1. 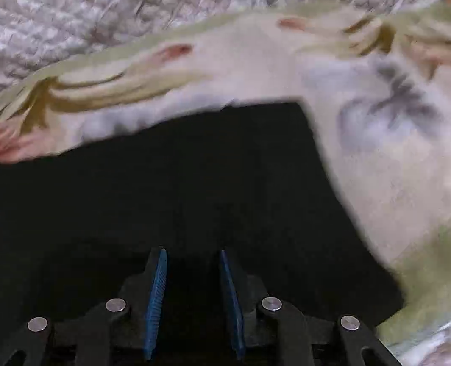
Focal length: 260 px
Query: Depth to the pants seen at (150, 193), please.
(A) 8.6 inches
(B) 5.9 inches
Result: (B)
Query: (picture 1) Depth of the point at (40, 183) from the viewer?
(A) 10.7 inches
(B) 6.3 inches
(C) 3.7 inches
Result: (B)
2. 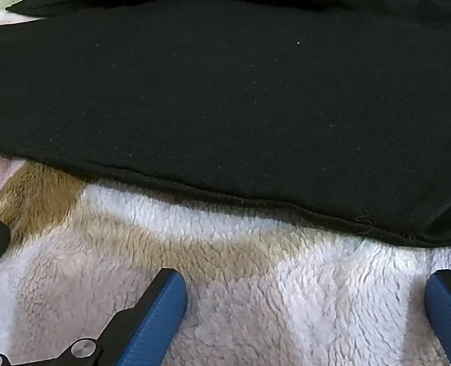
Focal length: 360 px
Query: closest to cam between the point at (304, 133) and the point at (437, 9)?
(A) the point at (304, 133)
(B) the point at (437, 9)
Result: (A)
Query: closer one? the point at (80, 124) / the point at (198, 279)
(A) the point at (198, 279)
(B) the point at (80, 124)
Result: (A)
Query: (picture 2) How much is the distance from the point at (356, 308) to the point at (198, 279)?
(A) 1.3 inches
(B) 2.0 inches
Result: (B)
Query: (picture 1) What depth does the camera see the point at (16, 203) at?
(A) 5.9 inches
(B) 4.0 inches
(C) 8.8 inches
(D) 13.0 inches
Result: (A)
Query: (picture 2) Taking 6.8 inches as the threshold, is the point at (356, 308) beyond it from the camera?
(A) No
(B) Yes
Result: (A)
